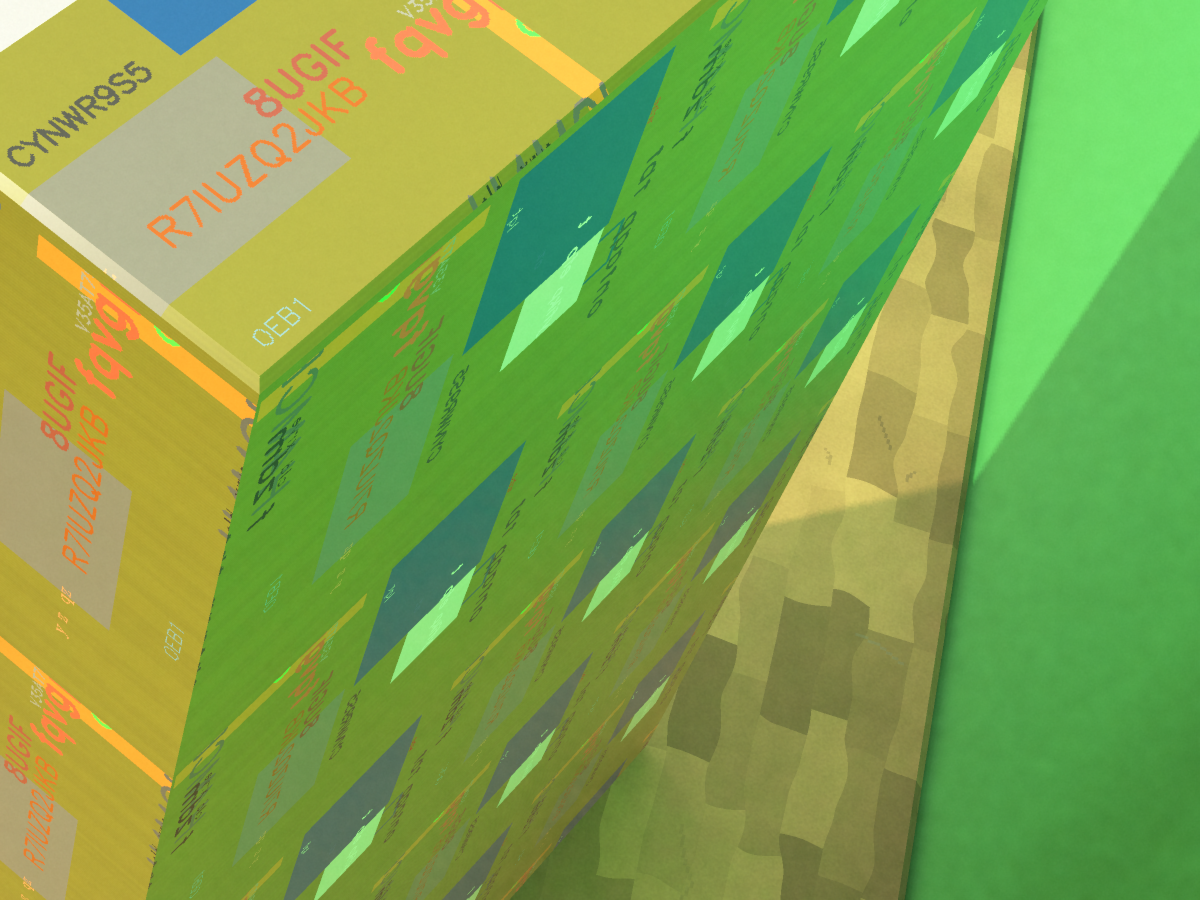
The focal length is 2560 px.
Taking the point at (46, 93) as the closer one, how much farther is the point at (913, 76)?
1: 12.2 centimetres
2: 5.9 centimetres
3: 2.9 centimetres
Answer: 1: 12.2 centimetres
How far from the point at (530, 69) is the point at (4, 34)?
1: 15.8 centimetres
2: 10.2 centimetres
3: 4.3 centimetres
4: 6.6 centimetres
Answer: 3: 4.3 centimetres
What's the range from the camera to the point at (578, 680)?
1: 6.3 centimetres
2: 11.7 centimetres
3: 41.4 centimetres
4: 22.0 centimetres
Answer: 3: 41.4 centimetres
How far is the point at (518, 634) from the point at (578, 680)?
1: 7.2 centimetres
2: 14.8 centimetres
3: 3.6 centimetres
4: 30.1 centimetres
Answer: 1: 7.2 centimetres
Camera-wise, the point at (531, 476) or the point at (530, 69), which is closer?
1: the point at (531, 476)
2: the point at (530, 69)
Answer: 2: the point at (530, 69)
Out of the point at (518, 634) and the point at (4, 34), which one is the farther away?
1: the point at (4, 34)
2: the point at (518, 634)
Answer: 2: the point at (518, 634)
